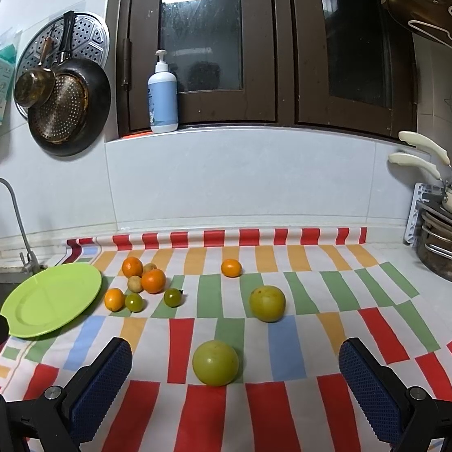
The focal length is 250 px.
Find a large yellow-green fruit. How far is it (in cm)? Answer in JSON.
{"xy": [215, 362], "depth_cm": 23.6}
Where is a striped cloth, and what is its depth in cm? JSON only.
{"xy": [272, 423], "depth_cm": 20.7}
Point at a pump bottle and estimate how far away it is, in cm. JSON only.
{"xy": [162, 93], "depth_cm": 40.3}
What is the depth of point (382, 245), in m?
0.546
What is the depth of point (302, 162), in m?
0.483
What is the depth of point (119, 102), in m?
0.451
